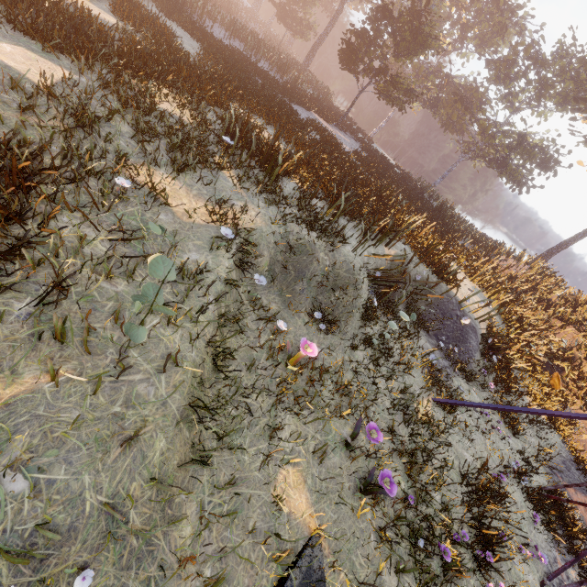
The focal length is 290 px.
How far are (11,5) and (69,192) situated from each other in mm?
5653

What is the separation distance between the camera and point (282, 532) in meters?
3.75

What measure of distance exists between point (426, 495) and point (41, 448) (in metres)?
6.10

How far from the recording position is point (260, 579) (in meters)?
3.32

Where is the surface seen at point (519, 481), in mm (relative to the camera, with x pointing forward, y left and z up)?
(7641, -5886, -4883)

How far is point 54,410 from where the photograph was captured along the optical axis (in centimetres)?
238

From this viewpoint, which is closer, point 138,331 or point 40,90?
point 138,331

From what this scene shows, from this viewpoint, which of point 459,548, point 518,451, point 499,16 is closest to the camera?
point 459,548

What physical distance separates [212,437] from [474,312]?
36.9ft

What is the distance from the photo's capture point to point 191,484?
11.4ft

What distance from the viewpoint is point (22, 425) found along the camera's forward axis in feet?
7.29

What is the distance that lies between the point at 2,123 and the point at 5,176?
5.00 feet

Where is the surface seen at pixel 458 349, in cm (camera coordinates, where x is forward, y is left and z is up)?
(1049, -589, -202)

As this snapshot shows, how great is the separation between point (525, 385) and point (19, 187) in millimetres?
15721

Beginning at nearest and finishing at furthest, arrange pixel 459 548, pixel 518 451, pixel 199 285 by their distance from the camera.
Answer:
pixel 199 285 → pixel 459 548 → pixel 518 451

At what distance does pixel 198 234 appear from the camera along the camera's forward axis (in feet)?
16.2

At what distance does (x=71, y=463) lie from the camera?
2258mm

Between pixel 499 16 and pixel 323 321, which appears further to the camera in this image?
pixel 499 16

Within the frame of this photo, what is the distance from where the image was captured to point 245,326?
566 centimetres

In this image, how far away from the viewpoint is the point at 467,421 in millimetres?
8094

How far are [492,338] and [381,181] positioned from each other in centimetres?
1119

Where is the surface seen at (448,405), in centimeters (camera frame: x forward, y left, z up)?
(764, -403, -293)
